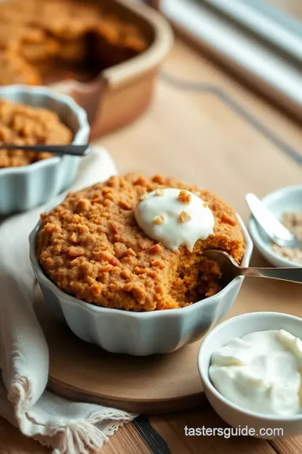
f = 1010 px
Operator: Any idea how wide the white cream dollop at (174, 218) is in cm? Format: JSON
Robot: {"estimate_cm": 4.5}
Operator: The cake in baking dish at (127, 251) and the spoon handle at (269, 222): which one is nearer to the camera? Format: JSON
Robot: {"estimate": "cake in baking dish"}
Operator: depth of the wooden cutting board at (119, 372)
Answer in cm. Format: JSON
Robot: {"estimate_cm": 56.6}
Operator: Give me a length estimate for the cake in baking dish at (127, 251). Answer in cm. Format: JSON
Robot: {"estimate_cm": 11.6}
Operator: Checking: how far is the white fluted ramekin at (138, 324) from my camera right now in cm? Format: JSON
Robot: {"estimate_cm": 54.0}
